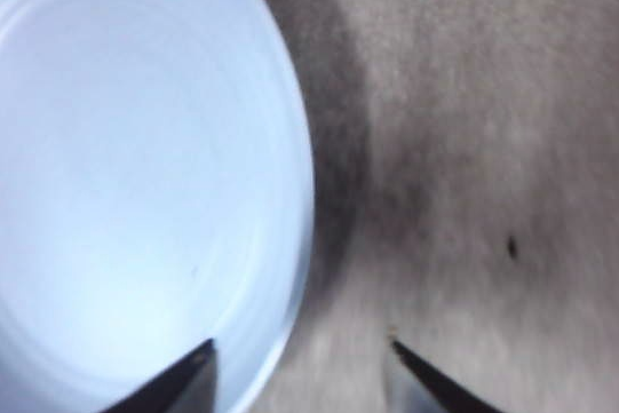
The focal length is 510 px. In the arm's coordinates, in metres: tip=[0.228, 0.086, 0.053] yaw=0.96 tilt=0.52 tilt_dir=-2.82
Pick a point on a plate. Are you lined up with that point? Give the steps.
Plate: pixel (98, 207)
Where the gripper would land: (362, 338)
Gap right in the picture ≈ -0.094 m
Gap up in the picture ≈ 0.040 m
Picture right, in the arm's axes = (cos(yaw), sin(yaw)) = (cos(0.96), sin(0.96)) = (0.574, 0.819)
Picture up, in the arm's axes = (-sin(yaw), cos(yaw)) = (-0.819, 0.574)
Move = gap right · picture right + gap up · picture up = -0.094 · (0.574, 0.819) + 0.040 · (-0.819, 0.574) = (-0.087, -0.054) m
New position = tip + move = (0.228, 0.086) + (-0.087, -0.054) = (0.141, 0.032) m
Distance to move = √((-0.087)² + (-0.054)²) = 0.102 m
Lined up (within 0.02 m)? 0.102 ≥ 0.02, so no
